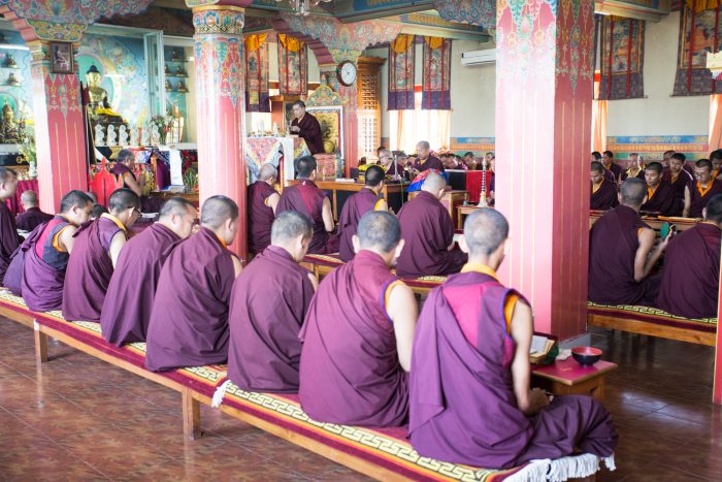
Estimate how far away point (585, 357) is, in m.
3.20
